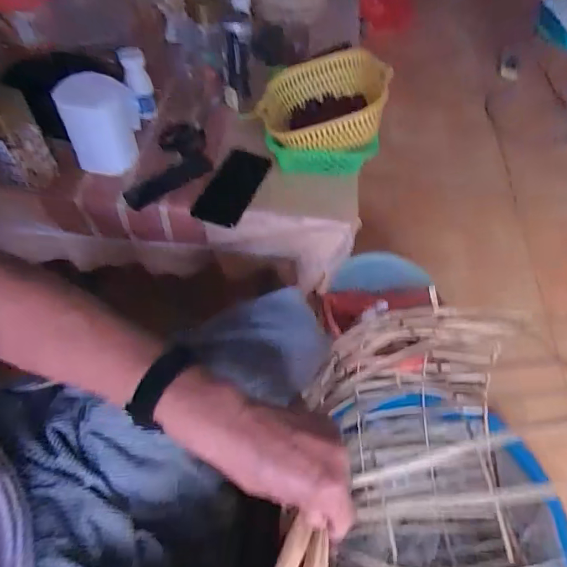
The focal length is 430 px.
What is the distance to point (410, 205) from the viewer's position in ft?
4.347

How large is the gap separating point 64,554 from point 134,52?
0.702 m

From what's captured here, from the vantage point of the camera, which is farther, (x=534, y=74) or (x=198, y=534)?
(x=534, y=74)

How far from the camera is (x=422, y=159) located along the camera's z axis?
4.469ft

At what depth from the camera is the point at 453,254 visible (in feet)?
4.176

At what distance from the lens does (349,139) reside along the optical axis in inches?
25.42

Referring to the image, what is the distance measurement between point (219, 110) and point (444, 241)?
800 millimetres

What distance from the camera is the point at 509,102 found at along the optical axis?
1606mm

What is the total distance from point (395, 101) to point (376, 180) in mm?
516

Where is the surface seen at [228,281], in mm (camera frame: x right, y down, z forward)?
(-108, -4, 860)

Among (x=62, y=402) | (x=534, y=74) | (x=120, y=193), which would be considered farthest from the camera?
(x=534, y=74)

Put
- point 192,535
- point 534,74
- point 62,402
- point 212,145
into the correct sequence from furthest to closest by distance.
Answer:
point 534,74 → point 212,145 → point 192,535 → point 62,402

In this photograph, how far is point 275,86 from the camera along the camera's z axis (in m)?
0.743

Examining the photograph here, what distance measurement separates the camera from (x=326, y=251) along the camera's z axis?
2.413 feet

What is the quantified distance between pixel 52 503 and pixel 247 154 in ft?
1.859

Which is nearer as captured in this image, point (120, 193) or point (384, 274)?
point (120, 193)

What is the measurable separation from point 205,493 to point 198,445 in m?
0.222

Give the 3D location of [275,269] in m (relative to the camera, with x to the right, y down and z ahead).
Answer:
(-0.014, -0.027, 0.793)

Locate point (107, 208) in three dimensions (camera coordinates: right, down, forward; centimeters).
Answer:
(-28.2, -12.1, 70.1)

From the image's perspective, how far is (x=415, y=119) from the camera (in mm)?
1409

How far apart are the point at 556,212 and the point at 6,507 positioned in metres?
1.567

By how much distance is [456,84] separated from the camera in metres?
1.629

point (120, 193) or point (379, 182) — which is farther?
point (379, 182)
